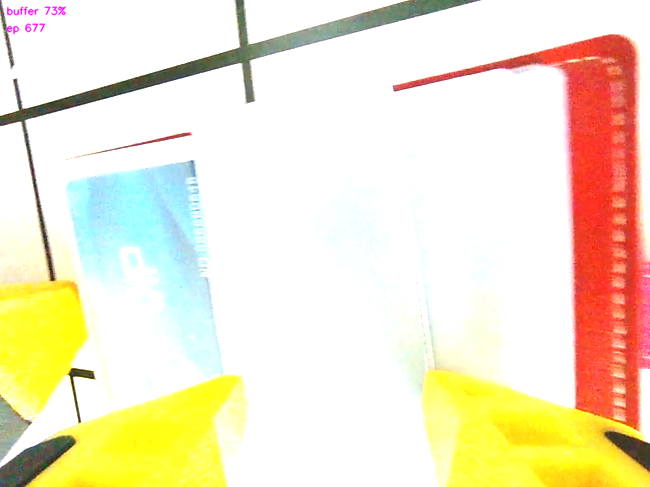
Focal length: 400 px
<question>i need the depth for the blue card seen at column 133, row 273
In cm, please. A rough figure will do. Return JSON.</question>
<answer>{"value_cm": 12}</answer>
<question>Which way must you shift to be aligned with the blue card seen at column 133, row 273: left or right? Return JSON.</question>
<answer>{"value": "left"}</answer>
